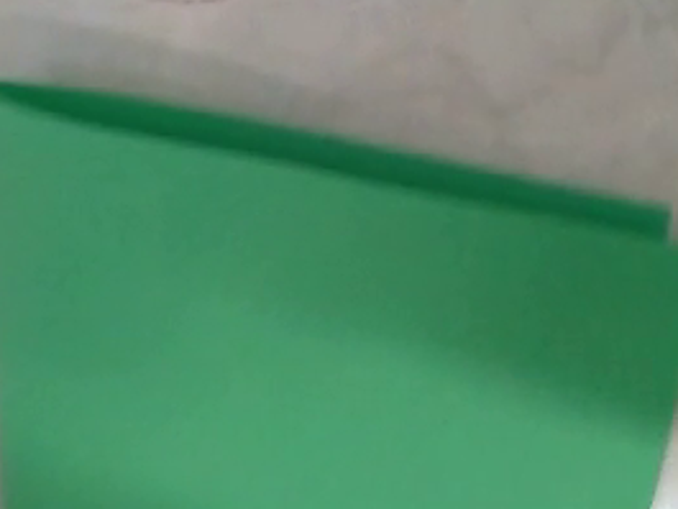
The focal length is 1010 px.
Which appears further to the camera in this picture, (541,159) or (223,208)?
(223,208)

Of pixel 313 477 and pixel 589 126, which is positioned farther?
pixel 313 477

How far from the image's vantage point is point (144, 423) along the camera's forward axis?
14.7 cm

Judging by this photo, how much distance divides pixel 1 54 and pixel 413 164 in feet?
0.209

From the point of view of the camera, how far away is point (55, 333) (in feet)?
0.493

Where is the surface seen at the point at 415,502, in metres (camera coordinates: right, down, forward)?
(0.010, 0.032, 0.128)

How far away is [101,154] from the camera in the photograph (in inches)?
5.36

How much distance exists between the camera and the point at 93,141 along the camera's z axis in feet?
0.447

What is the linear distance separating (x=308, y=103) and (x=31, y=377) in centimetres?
6.8

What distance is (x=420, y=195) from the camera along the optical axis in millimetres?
116

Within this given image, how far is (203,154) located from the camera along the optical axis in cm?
12.8

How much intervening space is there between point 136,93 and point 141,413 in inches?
1.86

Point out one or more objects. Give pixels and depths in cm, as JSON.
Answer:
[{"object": "doubled sheet", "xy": [305, 361], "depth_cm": 13.0}]

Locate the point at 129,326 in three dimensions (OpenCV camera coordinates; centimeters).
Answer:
(-3.0, 1.0, 14.3)

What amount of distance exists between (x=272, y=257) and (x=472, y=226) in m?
0.027

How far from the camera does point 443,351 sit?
0.394 ft

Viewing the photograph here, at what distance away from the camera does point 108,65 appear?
0.131 meters
